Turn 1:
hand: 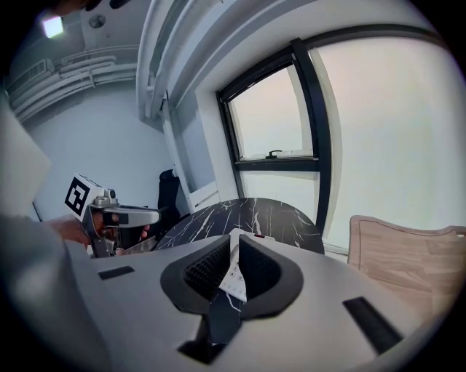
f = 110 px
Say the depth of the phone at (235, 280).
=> 247 mm.
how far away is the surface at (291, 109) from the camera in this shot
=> Close to 680 mm.
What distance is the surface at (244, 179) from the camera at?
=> Depth: 1316 mm.
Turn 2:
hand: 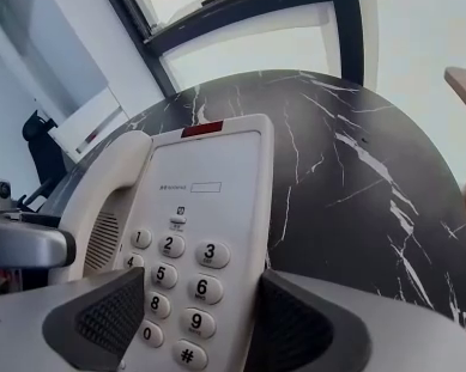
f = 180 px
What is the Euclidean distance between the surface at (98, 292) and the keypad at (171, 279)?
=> Around 42 mm.
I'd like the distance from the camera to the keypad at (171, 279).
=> Its depth is about 88 mm.
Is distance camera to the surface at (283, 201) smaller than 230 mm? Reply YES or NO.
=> YES
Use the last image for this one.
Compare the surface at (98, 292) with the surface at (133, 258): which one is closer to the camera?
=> The surface at (98, 292) is closest.
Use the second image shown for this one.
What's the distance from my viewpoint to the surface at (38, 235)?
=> Roughly 70 mm.
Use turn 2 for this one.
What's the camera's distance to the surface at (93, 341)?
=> That's 41 mm.
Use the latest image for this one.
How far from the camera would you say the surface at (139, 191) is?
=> About 111 mm.
